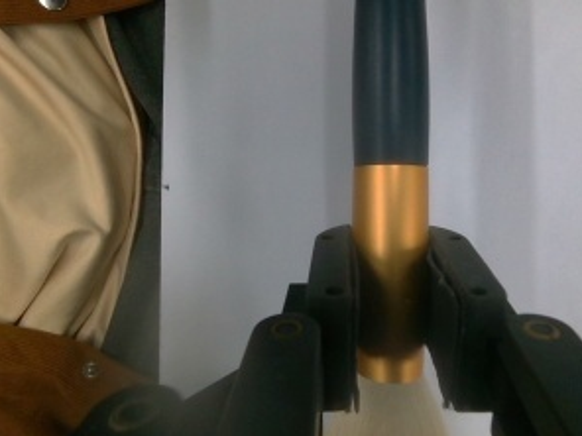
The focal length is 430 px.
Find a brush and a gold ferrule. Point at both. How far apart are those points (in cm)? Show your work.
Brush: pixel (394, 240), depth ~ 8.3 cm
Gold ferrule: pixel (388, 183), depth ~ 8.2 cm
Difference across the image ~ 1.1 cm
Depth difference = 8.3 - 8.2 = 0.1 cm
Total distance = sqrt(difference across the image**2 + depth difference**2) = sqrt(1.1**2 + 0.1**2) = 1.1 cm
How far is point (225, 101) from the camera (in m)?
0.17
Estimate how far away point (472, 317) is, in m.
0.07
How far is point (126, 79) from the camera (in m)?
0.26
